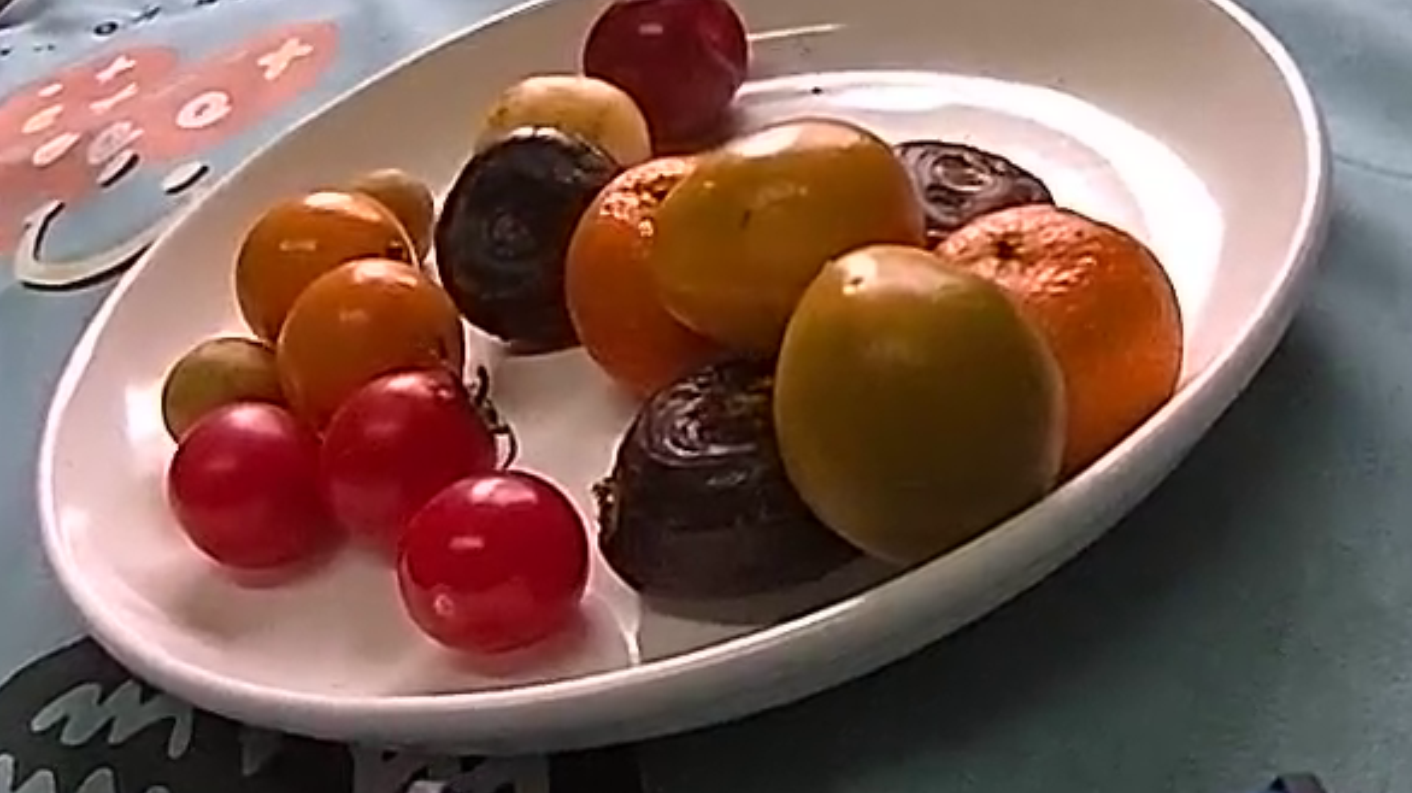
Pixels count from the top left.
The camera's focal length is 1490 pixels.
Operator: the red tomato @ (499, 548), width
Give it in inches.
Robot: 1.2 inches
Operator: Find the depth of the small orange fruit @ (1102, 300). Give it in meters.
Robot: 0.217 meters
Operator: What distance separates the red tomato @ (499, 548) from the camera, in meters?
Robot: 0.216 meters
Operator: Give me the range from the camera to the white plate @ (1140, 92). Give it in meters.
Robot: 0.303 meters
